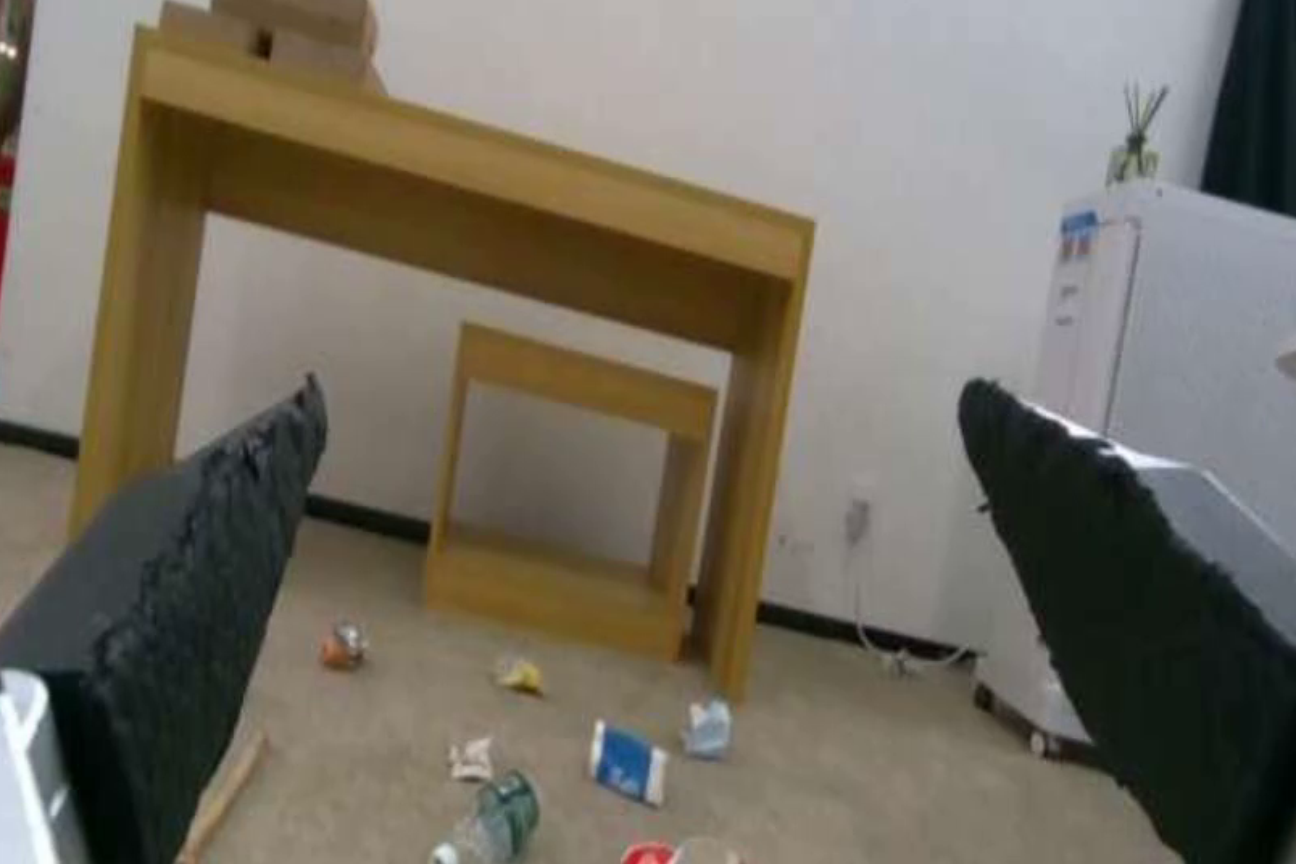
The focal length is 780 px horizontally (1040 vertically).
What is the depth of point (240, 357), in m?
2.153
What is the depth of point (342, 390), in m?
2.185
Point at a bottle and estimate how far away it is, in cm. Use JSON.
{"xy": [494, 837], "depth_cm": 95.1}
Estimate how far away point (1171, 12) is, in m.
2.365
